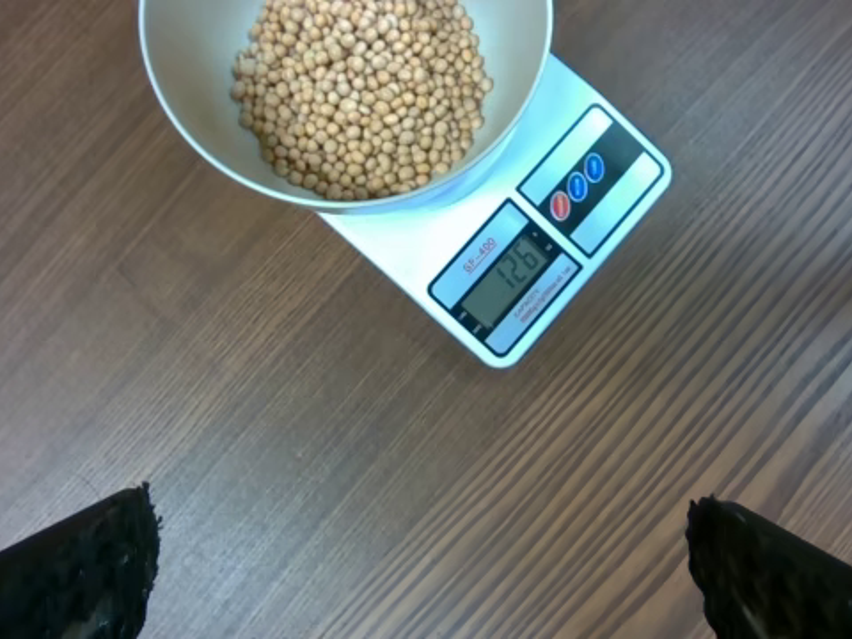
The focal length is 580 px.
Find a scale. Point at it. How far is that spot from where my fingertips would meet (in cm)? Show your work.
Where the fingertips would meet: pixel (432, 525), depth ≈ 9.5 cm
Scale: pixel (494, 254), depth ≈ 30.5 cm
Ahead = object depth − fingertip depth = 30.5 − 9.5 = 21.0 cm
Right of the fingertips ≈ 3.0 cm
Down from the fingertips ≈ -6.9 cm
Total distance = √(ahead² + right² + down²) = √(21.0² + 3.0² + (-6.9)²) = 22.3 cm
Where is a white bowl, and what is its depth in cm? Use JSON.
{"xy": [194, 29], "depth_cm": 25.2}
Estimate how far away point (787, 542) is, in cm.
7.7
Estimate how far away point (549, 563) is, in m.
0.309
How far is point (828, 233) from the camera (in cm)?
32.8
